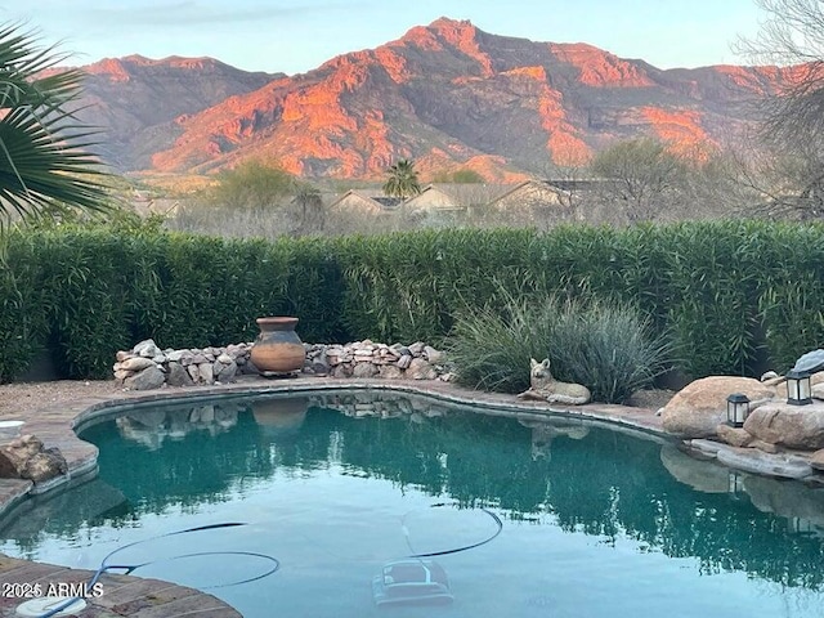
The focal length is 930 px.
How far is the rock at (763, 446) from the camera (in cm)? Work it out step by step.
Opposite edges: (749, 443), (778, 450)
True size: about 22.2 cm
Apparent size = sqrt((778 - 749)^2 + (450 - 443)^2) = 30 px
Distance = focal length * true size / apparent size = 930 * 22.2 / 30 = 688.2 cm
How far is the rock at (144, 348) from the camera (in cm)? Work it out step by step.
Opposite edges: (131, 351), (159, 351)
True size: about 33.2 cm
Apparent size = 159 - 131 = 28 px
Distance = focal length * true size / apparent size = 930 * 33.2 / 28 = 1102.7 cm
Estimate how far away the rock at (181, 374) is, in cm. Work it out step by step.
Opposite edges: (166, 382), (194, 382)
True size: about 32.3 cm
Apparent size = 194 - 166 = 28 px
Distance = focal length * true size / apparent size = 930 * 32.3 / 28 = 1072.8 cm
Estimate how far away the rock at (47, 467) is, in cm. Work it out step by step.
Opposite edges: (22, 473), (64, 458)
True size: about 30.6 cm
Apparent size = sqrt((64 - 22)^2 + (473 - 458)^2) = 45 px
Distance = focal length * true size / apparent size = 930 * 30.6 / 45 = 632.4 cm
